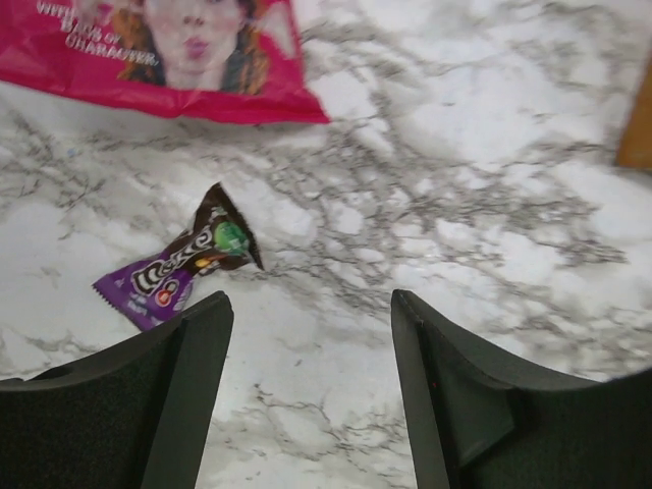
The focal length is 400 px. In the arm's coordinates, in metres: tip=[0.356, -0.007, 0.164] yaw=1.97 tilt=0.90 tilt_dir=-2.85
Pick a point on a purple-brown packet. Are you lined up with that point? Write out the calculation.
Purple-brown packet: at (150, 290)
Going straight down, the gripper lands at: (291, 278)
Gap right in the image ≈ -0.097 m
Gap up in the image ≈ -0.007 m
Image right, in the arm's axes = (cos(yaw), sin(yaw)) = (cos(1.97), sin(1.97)) = (-0.389, 0.921)
Image up, in the arm's axes = (-sin(yaw), cos(yaw)) = (-0.921, -0.389)
Move = gap right * image right + gap up * image up = -0.097 * (-0.389, 0.921) + (-0.007) * (-0.921, -0.389) = (0.044, -0.087) m
New position = tip + move = (0.356, -0.007) + (0.044, -0.087) = (0.400, -0.094) m
Length of the move = sqrt(0.044^2 + (-0.087)^2) = 0.097 m
Lined up (within 0.02 m)? 0.097 >= 0.02, so no
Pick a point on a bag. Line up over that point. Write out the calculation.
Bag: at (216, 60)
Going straight down, the gripper lands at: (291, 278)
Gap right in the image ≈ -0.050 m
Gap up in the image ≈ 0.139 m
Image right, in the arm's axes = (cos(yaw), sin(yaw)) = (cos(1.97), sin(1.97)) = (-0.389, 0.921)
Image up, in the arm's axes = (-sin(yaw), cos(yaw)) = (-0.921, -0.389)
Move = gap right * image right + gap up * image up = -0.050 * (-0.389, 0.921) + 0.139 * (-0.921, -0.389) = (-0.109, -0.100) m
New position = tip + move = (0.356, -0.007) + (-0.109, -0.100) = (0.247, -0.107) m
Length of the move = sqrt((-0.109)^2 + (-0.100)^2) = 0.148 m
Already lined up (within 0.02 m)? 0.148 >= 0.02, so no
